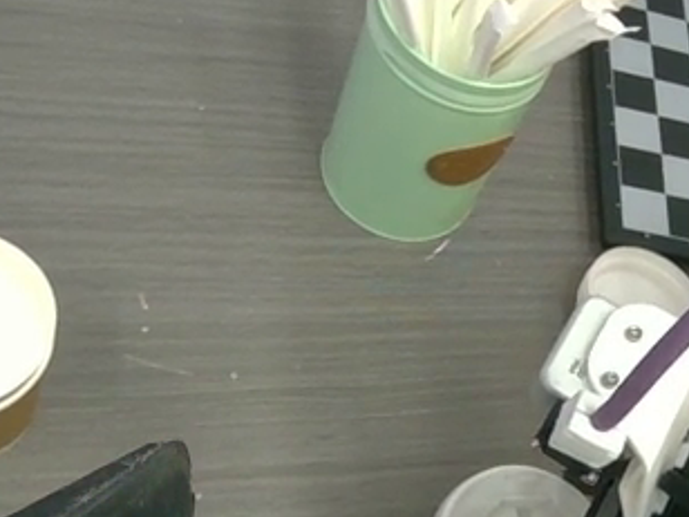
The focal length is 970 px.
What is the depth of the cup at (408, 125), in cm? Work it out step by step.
True size ≈ 9.5 cm
Endpoints: (344, 91), (490, 169)
Size in pixels = sqrt((490 - 344)^2 + (169 - 91)^2) = 166 px
Distance = focal length * true size / size in pixels = 970 * 9.5 / 166 = 55.5 cm
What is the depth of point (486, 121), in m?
0.528
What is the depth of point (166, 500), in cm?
13.9
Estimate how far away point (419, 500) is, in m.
0.558
